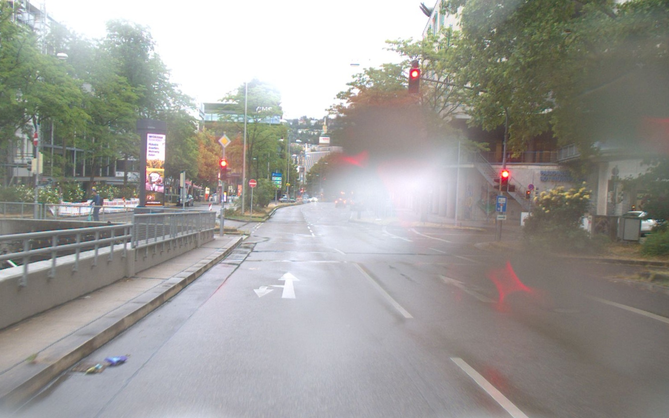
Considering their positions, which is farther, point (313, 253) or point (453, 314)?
point (313, 253)

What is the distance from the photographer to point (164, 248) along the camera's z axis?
17018 millimetres

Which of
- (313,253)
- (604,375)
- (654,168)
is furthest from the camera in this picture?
(654,168)

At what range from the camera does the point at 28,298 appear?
8.28m

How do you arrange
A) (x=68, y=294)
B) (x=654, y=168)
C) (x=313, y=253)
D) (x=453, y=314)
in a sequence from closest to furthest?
(x=68, y=294)
(x=453, y=314)
(x=313, y=253)
(x=654, y=168)

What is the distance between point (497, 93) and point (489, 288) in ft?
45.8

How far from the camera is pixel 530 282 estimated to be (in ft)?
52.3

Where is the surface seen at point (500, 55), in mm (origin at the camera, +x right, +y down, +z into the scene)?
(5651, -4982, 24564)

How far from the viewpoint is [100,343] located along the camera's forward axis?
762 cm

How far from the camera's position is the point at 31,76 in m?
43.4

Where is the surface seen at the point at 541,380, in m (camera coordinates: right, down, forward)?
(1.92, 1.52, 6.71)

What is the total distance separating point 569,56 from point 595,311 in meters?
20.4

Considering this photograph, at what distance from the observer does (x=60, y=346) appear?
271 inches

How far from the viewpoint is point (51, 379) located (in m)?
5.99

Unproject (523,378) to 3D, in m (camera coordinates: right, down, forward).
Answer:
(1.78, 1.53, 6.78)

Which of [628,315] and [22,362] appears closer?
[22,362]

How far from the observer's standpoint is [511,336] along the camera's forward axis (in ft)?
29.8

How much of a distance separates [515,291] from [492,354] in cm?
651

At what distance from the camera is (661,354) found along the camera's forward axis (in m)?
8.26

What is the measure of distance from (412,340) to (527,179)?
52857 millimetres

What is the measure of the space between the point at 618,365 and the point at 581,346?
82 centimetres

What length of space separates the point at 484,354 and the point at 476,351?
18 cm

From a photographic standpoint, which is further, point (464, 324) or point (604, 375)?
point (464, 324)
